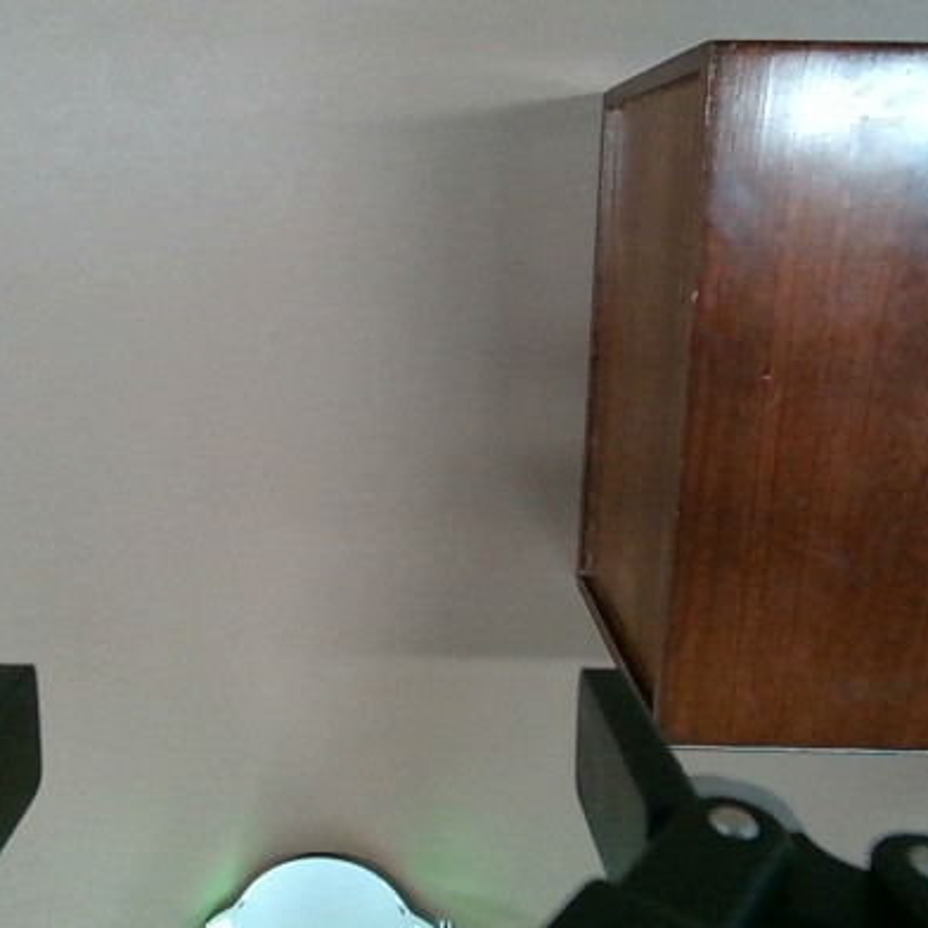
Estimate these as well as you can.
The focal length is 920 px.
Q1. Please report the distance between the fingertips and the block at (848, 538).
A1. ~14.6 inches

